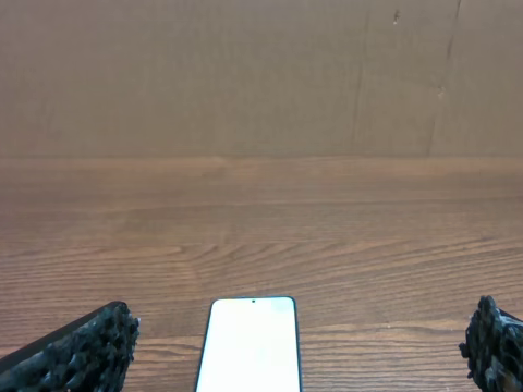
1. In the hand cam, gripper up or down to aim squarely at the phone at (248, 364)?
down
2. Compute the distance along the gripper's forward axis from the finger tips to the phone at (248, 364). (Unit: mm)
about 110 millimetres
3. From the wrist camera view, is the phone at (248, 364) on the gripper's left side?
yes
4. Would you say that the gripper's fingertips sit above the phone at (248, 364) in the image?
yes
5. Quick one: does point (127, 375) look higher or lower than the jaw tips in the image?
lower
